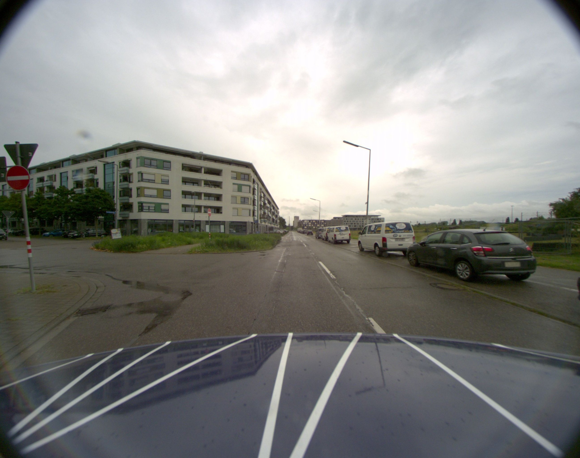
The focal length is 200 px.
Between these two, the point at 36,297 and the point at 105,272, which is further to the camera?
the point at 105,272

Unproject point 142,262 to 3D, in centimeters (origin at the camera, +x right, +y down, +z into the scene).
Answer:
(-742, 158, 1014)

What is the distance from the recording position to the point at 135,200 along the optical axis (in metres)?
38.2

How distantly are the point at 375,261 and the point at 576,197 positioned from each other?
50456mm

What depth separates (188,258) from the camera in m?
11.7

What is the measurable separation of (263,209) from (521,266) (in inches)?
2543

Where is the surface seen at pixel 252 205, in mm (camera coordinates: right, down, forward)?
(-9595, -6482, 51316)

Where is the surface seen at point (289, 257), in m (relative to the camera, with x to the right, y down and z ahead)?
(-0.08, 1.58, 12.09)

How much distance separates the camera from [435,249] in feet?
22.7

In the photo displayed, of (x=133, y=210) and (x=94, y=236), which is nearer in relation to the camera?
(x=94, y=236)

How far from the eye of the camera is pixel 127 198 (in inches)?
1522

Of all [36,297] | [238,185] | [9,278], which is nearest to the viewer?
[36,297]

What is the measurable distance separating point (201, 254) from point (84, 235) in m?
32.4

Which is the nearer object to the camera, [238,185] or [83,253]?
[83,253]

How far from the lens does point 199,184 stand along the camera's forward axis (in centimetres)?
4543

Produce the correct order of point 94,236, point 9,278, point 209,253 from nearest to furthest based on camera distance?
point 9,278
point 209,253
point 94,236

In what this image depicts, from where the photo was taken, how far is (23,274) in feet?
25.6

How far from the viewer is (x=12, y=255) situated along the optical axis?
42.4 ft

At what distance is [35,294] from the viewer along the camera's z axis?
5290mm

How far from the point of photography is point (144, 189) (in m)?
37.8

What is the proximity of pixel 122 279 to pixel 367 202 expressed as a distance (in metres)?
16.6

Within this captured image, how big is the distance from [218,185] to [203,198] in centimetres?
588

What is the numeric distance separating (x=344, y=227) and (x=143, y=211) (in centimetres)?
3683
